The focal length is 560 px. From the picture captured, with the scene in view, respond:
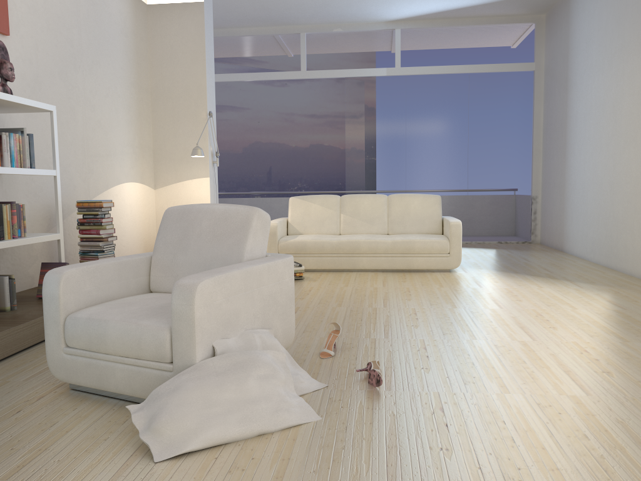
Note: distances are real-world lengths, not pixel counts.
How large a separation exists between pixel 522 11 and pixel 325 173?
775cm

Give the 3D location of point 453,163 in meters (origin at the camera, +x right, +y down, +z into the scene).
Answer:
(2.17, -1.26, 9.04)

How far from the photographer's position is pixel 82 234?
15.9ft

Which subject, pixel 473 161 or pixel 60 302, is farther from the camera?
pixel 473 161

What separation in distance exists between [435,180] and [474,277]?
11.9 ft

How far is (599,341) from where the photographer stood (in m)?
3.33

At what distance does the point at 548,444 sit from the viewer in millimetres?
2012

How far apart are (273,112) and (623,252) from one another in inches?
403

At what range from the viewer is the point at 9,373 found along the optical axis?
9.45 ft

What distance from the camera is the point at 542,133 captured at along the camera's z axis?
8.81 m

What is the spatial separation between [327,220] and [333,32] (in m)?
3.94

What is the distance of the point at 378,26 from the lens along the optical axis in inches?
352

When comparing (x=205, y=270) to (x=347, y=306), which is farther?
(x=347, y=306)

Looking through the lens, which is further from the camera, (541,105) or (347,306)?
(541,105)

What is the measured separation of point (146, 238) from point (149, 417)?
489cm

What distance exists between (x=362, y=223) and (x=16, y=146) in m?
3.93

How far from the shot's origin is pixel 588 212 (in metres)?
6.88

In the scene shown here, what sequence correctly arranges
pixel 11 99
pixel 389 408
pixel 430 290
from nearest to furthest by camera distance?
pixel 389 408 → pixel 11 99 → pixel 430 290

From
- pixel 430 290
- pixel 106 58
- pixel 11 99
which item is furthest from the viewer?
pixel 106 58

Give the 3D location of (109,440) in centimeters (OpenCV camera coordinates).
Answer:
(-80, 75, 209)

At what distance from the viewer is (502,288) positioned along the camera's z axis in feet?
16.7

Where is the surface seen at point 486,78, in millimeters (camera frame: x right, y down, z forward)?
(2643, -2583, 8862)

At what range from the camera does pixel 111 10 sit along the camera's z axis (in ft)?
19.1
